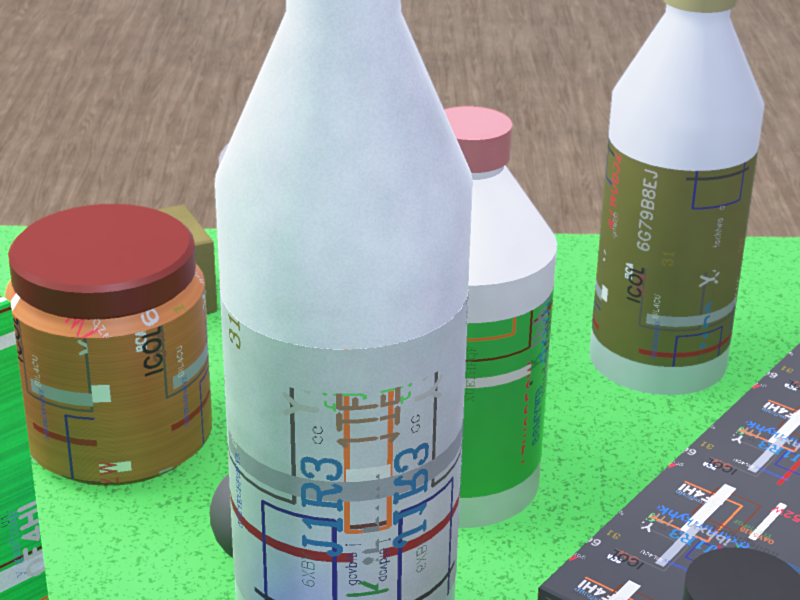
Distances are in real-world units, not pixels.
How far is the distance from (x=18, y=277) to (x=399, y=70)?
0.231 meters

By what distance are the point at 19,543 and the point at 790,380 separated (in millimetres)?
301

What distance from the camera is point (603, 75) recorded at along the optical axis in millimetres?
3144

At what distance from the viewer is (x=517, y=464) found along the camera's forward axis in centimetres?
61.0

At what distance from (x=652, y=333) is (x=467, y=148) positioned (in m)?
0.172

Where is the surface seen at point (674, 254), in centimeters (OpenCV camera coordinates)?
(11.7, -1.9, 66.4)

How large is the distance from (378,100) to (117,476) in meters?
0.260

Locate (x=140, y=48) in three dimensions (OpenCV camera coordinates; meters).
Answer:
(-0.538, -0.521, 3.235)

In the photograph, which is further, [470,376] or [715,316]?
[715,316]

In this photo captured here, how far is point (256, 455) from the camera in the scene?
47.8cm

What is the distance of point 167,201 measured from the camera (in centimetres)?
262.7

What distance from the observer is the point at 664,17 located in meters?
0.644

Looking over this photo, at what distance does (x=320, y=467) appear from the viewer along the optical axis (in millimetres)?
468

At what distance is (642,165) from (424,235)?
0.237 meters

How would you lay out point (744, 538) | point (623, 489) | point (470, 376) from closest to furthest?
point (744, 538) < point (470, 376) < point (623, 489)

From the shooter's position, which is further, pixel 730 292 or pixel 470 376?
pixel 730 292

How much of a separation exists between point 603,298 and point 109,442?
22.8cm

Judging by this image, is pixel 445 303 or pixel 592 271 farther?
pixel 592 271

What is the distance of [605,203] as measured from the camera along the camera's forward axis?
0.682 m

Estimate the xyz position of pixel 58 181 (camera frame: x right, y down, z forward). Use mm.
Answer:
(-588, -204, 2687)

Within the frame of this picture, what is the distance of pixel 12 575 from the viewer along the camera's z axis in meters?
0.482

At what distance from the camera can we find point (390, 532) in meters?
0.484

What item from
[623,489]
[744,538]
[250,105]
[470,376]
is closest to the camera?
[250,105]
